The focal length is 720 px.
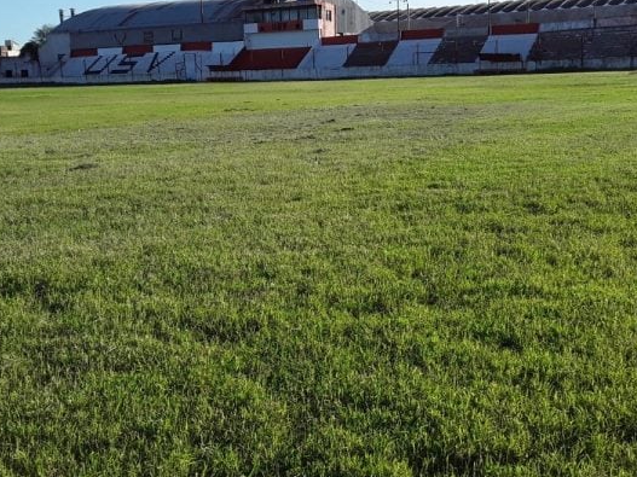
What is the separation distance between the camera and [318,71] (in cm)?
7439

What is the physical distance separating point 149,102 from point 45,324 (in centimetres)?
3344

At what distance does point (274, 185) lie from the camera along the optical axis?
930cm

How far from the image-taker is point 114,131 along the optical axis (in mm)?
19344

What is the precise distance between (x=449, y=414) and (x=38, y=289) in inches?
132

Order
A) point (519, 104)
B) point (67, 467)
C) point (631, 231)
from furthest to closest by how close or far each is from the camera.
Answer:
point (519, 104), point (631, 231), point (67, 467)

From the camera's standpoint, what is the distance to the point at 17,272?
18.3 feet

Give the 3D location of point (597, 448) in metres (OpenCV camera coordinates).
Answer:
(1.13, 0.85, 2.93)

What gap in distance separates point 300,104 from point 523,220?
23.5 metres

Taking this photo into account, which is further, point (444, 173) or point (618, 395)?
point (444, 173)

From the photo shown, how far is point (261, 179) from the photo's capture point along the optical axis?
9.85m

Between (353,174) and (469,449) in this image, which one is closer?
(469,449)

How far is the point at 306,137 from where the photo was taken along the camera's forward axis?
15.4 m

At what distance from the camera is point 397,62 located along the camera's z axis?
7359 cm

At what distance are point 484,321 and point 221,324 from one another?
62.2 inches

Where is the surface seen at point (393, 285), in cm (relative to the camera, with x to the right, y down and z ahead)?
(52, 32, 495)

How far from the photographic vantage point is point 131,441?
311cm

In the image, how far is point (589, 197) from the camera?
756cm

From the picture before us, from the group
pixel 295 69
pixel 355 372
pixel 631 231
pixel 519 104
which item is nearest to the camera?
pixel 355 372

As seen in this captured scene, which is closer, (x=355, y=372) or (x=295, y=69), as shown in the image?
(x=355, y=372)

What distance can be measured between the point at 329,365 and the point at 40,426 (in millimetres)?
1424

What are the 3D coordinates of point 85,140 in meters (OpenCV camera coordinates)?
(-5.47, -2.30, 16.75)

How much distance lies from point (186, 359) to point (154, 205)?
4.62m
